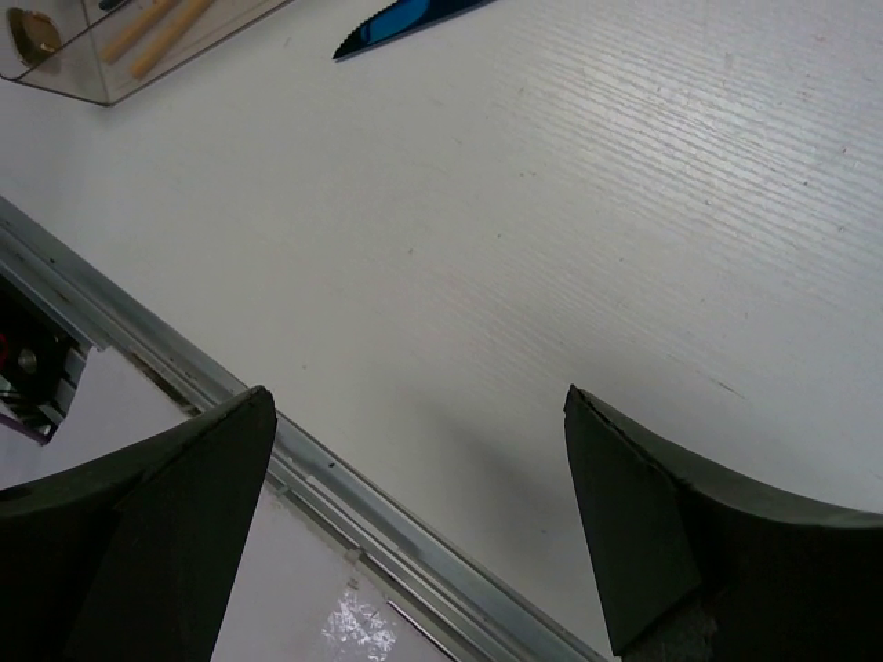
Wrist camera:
Right now, the dark serrated knife located at (378, 26) is 23.4 cm from the gripper tips.
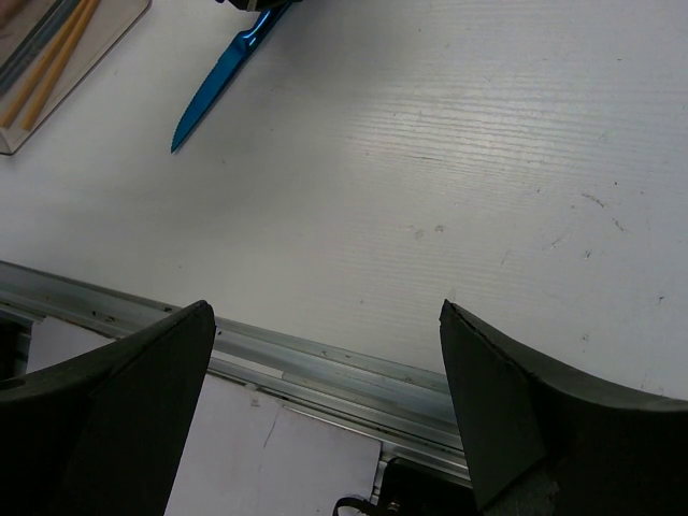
Right now, the blue knife located at (242, 47) is 28.6 cm from the gripper tips.
